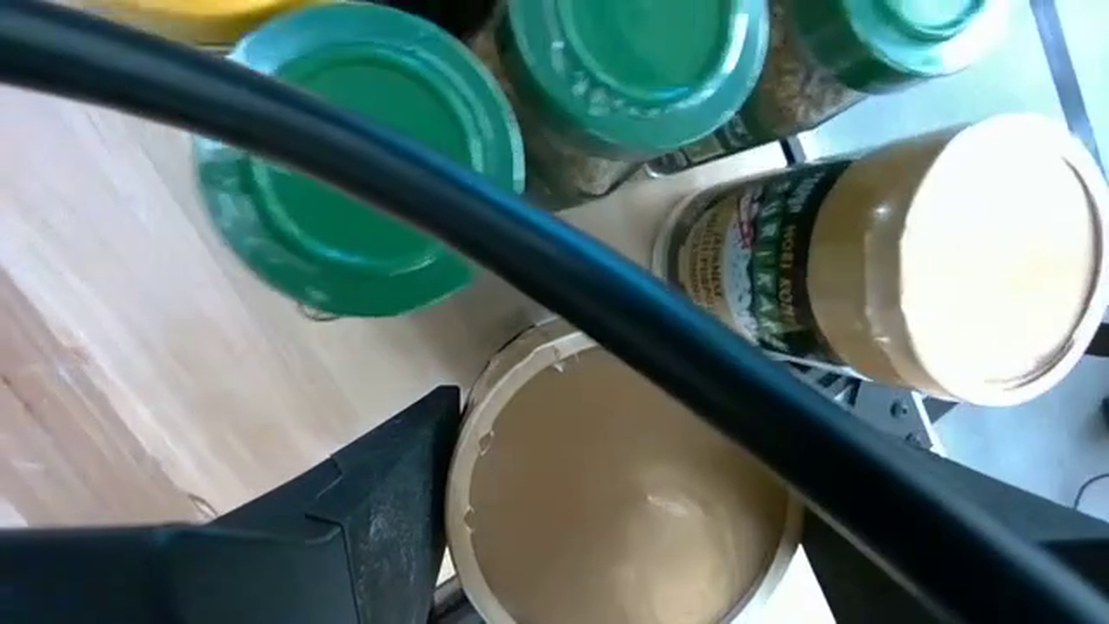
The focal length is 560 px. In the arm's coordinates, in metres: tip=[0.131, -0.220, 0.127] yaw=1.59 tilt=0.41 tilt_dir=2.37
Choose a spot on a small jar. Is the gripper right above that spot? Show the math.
Small jar: pixel (856, 49)
Spot straight below the gripper: (618, 411)
Gap right in the picture ≈ 0.041 m
Gap up in the picture ≈ 0.068 m
Picture right, in the arm's axes = (cos(yaw), sin(yaw)) = (cos(1.59), sin(1.59)) = (-0.019, 1.000)
Picture up, in the arm's axes = (-sin(yaw), cos(yaw)) = (-1.000, -0.019)
Move = gap right * picture right + gap up * picture up = 0.041 * (-0.019, 1.000) + 0.068 * (-1.000, -0.019) = (-0.069, 0.040) m
Goal = tip + move = (0.131, -0.220) + (-0.069, 0.040) = (0.062, -0.180) m
Length of the move = sqrt((-0.069)^2 + 0.040^2) = 0.080 m
Lined up (within 0.02 m)? 0.080 >= 0.02, so no
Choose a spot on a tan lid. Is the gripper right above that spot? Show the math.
Tan lid: pixel (979, 241)
Spot straight below the gripper: (618, 411)
Gap right in the picture ≈ 0.070 m
Gap up in the picture ≈ 0.034 m
Picture right, in the arm's axes = (cos(yaw), sin(yaw)) = (cos(1.59), sin(1.59)) = (-0.019, 1.000)
Picture up, in the arm's axes = (-sin(yaw), cos(yaw)) = (-1.000, -0.019)
Move = gap right * picture right + gap up * picture up = 0.070 * (-0.019, 1.000) + 0.034 * (-1.000, -0.019) = (-0.035, 0.069) m
Goal = tip + move = (0.131, -0.220) + (-0.035, 0.069) = (0.096, -0.151) m
Length of the move = sqrt((-0.035)^2 + 0.069^2) = 0.077 m
Lined up (within 0.02 m)? 0.077 >= 0.02, so no
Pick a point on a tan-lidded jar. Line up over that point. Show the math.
Tan-lidded jar: pixel (903, 262)
Spot straight below the gripper: (618, 411)
Gap right in the picture ≈ 0.052 m
Gap up in the picture ≈ 0.029 m
Picture right, in the arm's axes = (cos(yaw), sin(yaw)) = (cos(1.59), sin(1.59)) = (-0.019, 1.000)
Picture up, in the arm's axes = (-sin(yaw), cos(yaw)) = (-1.000, -0.019)
Move = gap right * picture right + gap up * picture up = 0.052 * (-0.019, 1.000) + 0.029 * (-1.000, -0.019) = (-0.030, 0.051) m
Goal = tip + move = (0.131, -0.220) + (-0.030, 0.051) = (0.101, -0.169) m
Length of the move = sqrt((-0.030)^2 + 0.051^2) = 0.059 m
Lined up before moving (within 0.02 m)? 0.059 >= 0.02, so no
